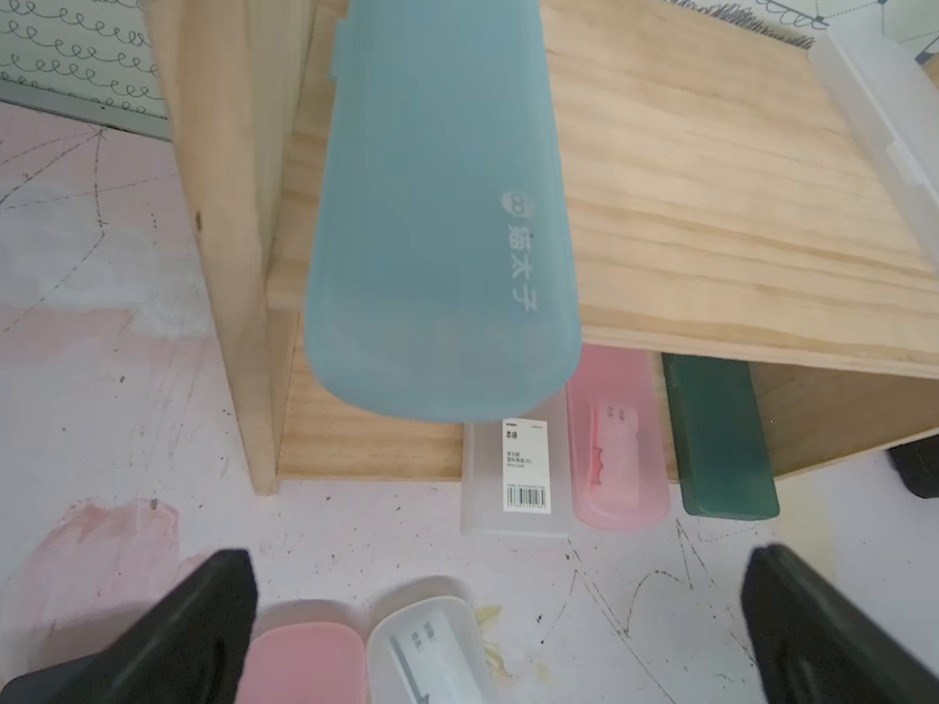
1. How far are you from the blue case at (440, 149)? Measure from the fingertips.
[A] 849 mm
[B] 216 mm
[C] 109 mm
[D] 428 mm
C
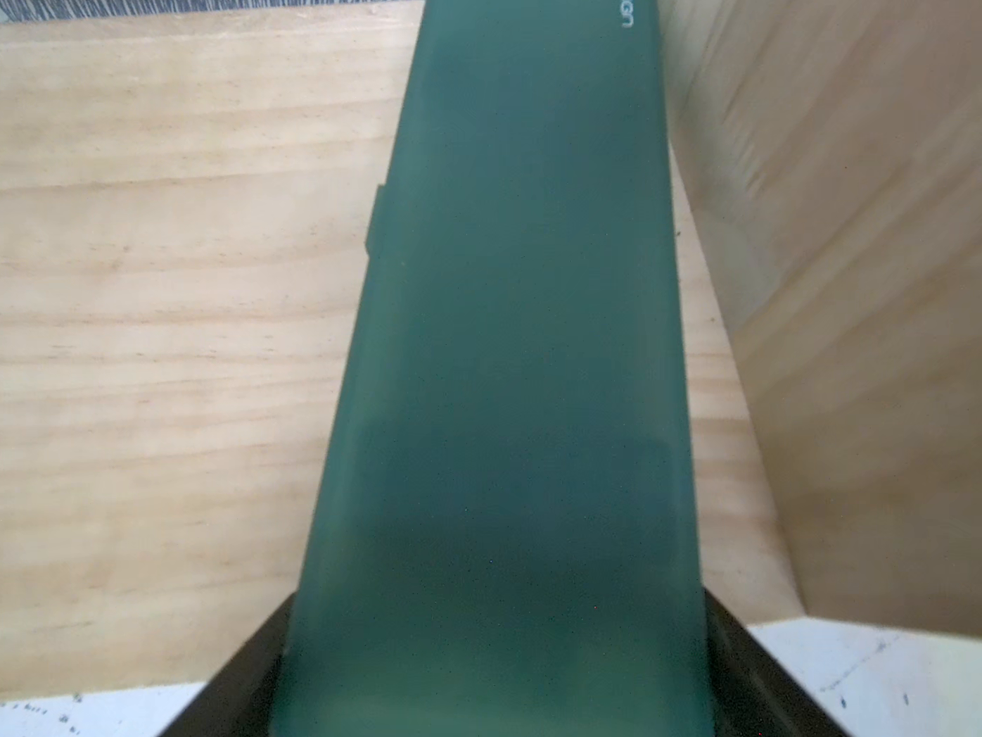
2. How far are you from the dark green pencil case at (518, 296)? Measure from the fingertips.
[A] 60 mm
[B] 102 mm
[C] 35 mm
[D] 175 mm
A
